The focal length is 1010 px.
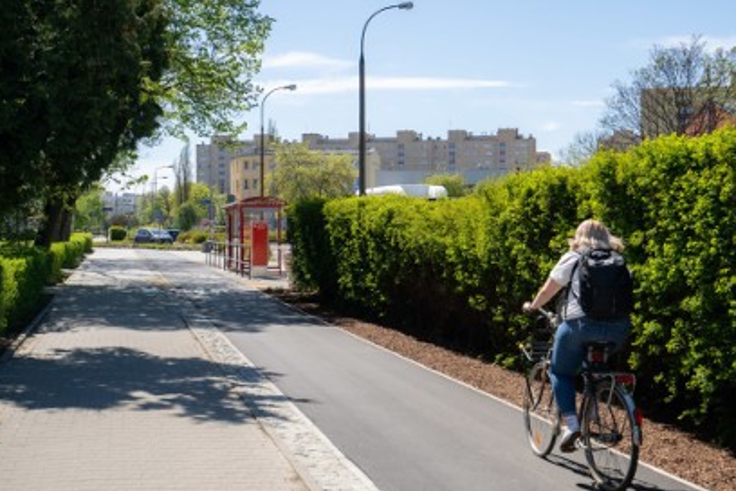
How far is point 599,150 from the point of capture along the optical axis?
10304 millimetres

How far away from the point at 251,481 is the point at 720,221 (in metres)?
4.14

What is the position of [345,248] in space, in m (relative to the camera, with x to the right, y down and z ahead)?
(-0.49, 0.06, 21.99)

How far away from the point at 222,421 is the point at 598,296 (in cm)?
406

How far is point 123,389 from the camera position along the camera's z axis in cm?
1133

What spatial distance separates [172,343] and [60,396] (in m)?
5.08

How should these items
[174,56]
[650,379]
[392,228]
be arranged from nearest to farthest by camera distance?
[650,379] < [392,228] < [174,56]

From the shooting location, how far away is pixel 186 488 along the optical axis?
22.7ft

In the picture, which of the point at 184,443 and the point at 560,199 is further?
the point at 560,199

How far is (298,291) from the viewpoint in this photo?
28587mm

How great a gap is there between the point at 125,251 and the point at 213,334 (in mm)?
53988

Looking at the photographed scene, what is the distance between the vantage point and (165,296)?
2635 cm

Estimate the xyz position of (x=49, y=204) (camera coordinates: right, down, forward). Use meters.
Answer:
(-8.82, -1.13, 28.09)

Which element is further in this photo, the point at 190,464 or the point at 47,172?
the point at 47,172

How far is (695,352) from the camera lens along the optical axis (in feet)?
26.9

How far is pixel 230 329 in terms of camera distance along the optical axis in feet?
60.8

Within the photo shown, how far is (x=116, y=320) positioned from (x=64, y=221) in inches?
952

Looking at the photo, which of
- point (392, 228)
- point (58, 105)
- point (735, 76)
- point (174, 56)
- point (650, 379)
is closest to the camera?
point (650, 379)

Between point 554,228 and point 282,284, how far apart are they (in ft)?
72.7

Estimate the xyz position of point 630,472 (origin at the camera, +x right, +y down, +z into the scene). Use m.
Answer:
(1.77, 1.52, 6.76)

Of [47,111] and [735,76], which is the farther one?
[735,76]

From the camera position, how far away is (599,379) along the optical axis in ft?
23.3

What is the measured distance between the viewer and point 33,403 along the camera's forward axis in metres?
10.3
